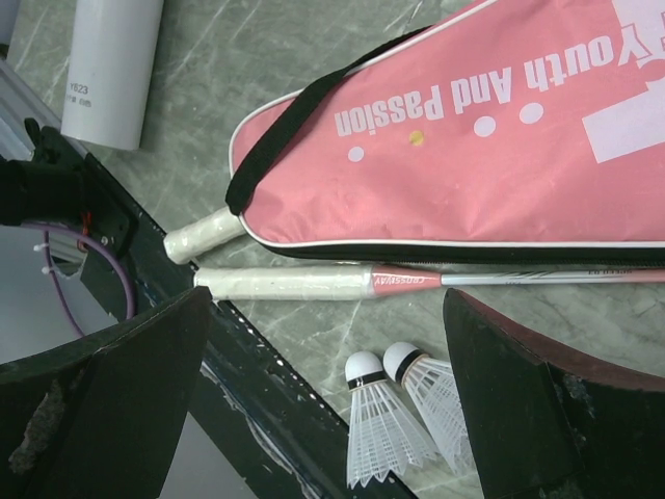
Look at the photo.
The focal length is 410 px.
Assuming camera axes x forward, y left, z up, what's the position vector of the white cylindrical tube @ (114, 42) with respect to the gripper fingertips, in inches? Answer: (7.5, 7.3, 7.5)
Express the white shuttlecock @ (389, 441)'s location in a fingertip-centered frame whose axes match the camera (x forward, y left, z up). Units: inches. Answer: (3.7, -1.4, -3.9)
